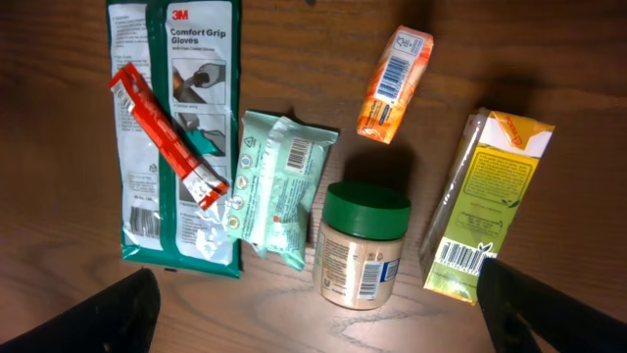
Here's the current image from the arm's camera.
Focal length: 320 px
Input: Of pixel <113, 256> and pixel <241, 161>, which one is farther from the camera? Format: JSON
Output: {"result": "pixel <113, 256>"}
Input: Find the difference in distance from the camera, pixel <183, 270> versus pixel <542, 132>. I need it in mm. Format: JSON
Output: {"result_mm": 158}
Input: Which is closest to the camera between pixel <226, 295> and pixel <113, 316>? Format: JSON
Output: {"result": "pixel <113, 316>"}
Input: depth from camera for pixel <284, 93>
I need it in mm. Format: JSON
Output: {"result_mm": 279}
